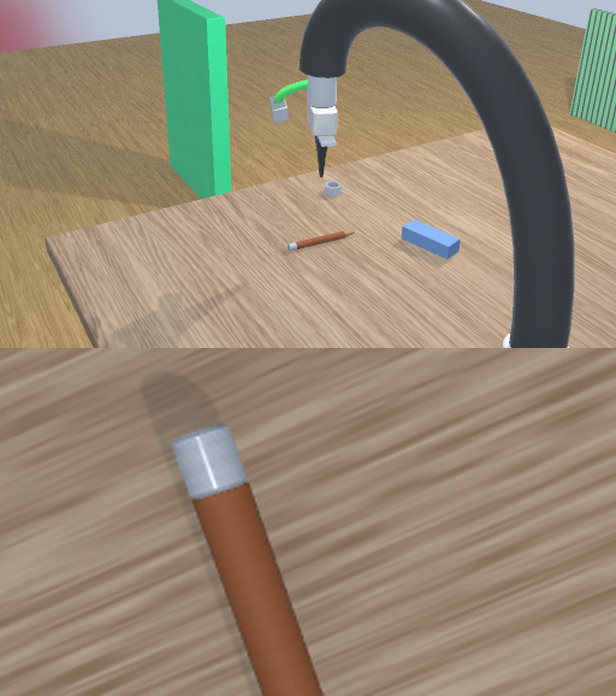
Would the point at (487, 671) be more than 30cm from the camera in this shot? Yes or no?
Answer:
No.
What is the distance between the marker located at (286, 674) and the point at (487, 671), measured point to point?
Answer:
5cm.
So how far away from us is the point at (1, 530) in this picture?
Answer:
23cm.
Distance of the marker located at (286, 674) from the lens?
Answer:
22cm.
